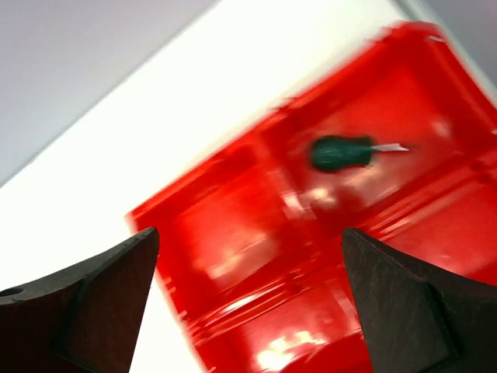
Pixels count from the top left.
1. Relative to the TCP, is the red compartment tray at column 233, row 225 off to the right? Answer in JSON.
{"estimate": false}
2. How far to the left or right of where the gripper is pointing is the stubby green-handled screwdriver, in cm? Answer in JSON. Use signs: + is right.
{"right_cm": 9.3}
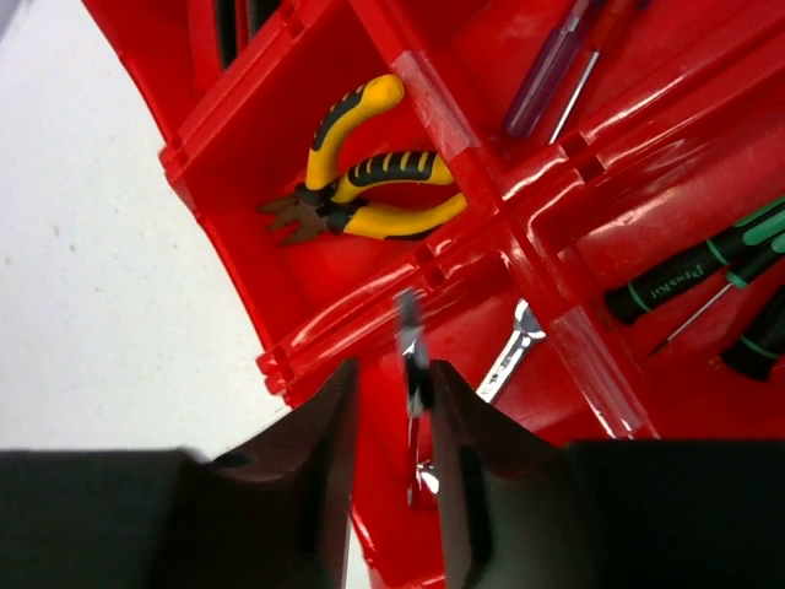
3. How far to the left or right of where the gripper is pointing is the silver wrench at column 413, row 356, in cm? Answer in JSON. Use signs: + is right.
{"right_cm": 0.7}
